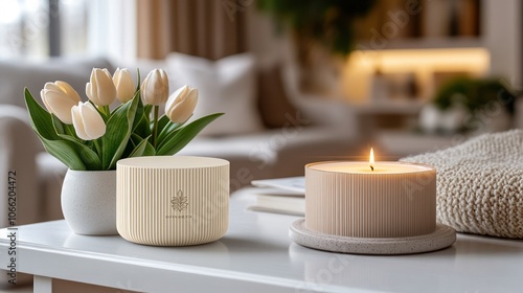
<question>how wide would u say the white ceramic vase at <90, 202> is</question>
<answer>Roughly 0.08m.</answer>
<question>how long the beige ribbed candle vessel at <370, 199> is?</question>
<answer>Around 0.14m, longest side.</answer>
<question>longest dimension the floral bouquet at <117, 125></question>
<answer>I make the floral bouquet at <117, 125> about 0.23m.</answer>
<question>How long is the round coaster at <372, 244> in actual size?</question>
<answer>About 0.18m.</answer>
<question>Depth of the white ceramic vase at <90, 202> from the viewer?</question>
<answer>About 1.48m.</answer>
